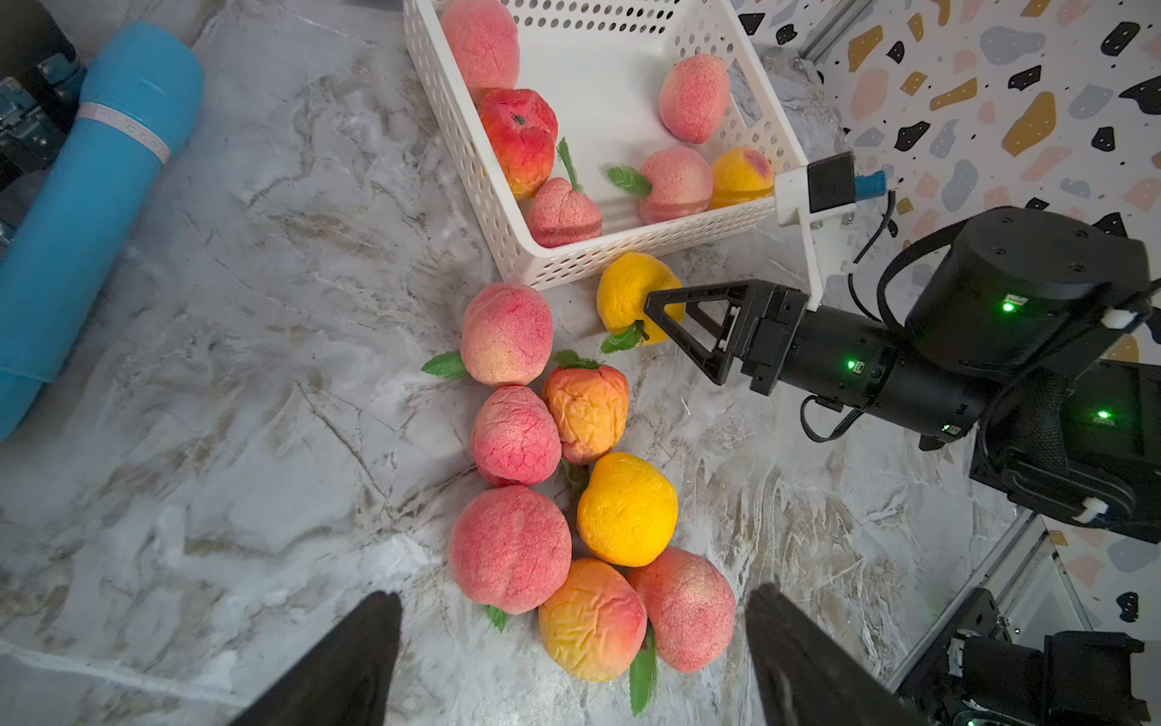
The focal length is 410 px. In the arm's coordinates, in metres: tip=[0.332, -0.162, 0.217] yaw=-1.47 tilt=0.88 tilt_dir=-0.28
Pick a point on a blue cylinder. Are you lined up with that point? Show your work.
Blue cylinder: pixel (95, 206)
Going straight down, the gripper lands at: (462, 560)
Error right in the picture ≈ -0.203 m
Error up in the picture ≈ 0.167 m
Picture right, in the arm's axes = (cos(yaw), sin(yaw)) = (cos(-1.47), sin(-1.47)) = (0.101, -0.995)
Picture up, in the arm's axes = (-sin(yaw), cos(yaw)) = (0.995, 0.101)
Move = error right * picture right + error up * picture up = -0.203 * (0.101, -0.995) + 0.167 * (0.995, 0.101) = (0.146, 0.219) m
Goal = tip + move = (0.332, -0.162) + (0.146, 0.219) = (0.478, 0.057) m
Distance to move = sqrt(0.146^2 + 0.219^2) = 0.263 m
Lined up (within 0.02 m)? 0.263 >= 0.02, so no
